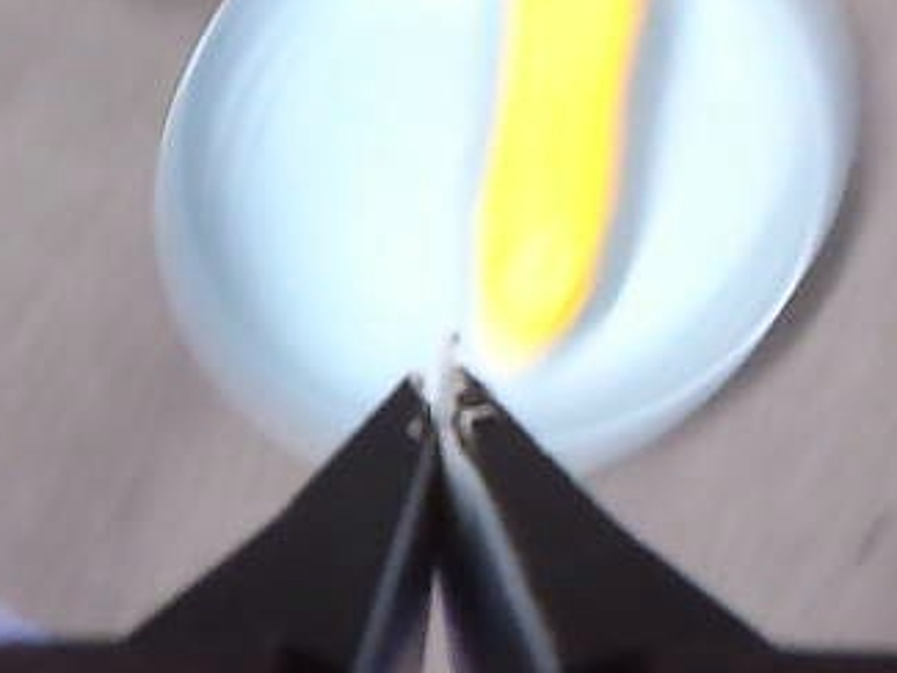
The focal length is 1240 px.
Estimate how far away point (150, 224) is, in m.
0.40
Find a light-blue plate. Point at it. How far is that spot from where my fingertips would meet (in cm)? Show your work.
Where the fingertips would meet: pixel (440, 404), depth: about 13.4 cm
Light-blue plate: pixel (324, 142), depth: about 39.6 cm
Forward = object depth - fingertip depth = 39.6 - 13.4 = 26.2 cm
Right of the fingertips: about -3.7 cm
Down from the fingertips: about -3.3 cm
Total distance = sqrt(forward^2 + right^2 + down^2) = sqrt(26.2^2 + (-3.7)^2 + (-3.3)^2) = 26.7 cm
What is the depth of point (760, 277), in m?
0.35
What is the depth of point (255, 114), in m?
0.40
